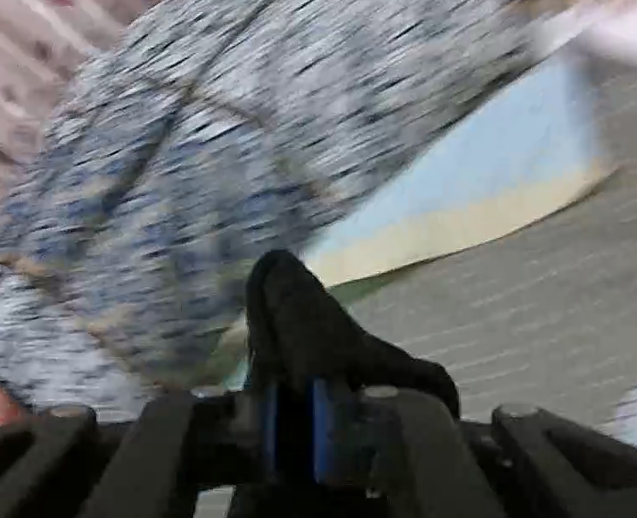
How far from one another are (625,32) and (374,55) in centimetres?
19.0

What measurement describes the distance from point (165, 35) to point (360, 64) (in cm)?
32.5

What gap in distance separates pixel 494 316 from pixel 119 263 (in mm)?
316

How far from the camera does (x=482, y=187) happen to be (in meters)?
0.40

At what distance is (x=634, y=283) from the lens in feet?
0.94

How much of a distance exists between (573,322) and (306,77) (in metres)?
0.28

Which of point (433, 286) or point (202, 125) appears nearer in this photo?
point (433, 286)

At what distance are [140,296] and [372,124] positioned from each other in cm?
23.0

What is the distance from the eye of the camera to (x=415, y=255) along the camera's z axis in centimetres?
40.9

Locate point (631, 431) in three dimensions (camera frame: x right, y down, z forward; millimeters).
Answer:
(134, 75, 243)

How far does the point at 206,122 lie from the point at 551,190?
294 mm

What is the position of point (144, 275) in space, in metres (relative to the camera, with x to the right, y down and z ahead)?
(-0.141, 0.014, 0.509)

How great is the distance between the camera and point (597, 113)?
37.1 cm

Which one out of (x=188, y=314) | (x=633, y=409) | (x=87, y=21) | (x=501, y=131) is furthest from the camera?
(x=87, y=21)

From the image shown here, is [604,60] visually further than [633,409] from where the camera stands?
Yes

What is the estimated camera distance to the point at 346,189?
46.2 cm

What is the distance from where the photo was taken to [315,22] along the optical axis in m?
0.52

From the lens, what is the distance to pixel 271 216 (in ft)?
1.60

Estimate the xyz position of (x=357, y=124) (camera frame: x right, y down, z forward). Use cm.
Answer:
(2.9, -9.7, 45.8)

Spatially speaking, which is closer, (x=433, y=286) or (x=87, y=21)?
(x=433, y=286)

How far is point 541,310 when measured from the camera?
0.33 m

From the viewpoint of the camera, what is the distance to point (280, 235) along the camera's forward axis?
0.49 m

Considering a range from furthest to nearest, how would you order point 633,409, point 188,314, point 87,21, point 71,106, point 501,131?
point 87,21, point 71,106, point 188,314, point 501,131, point 633,409
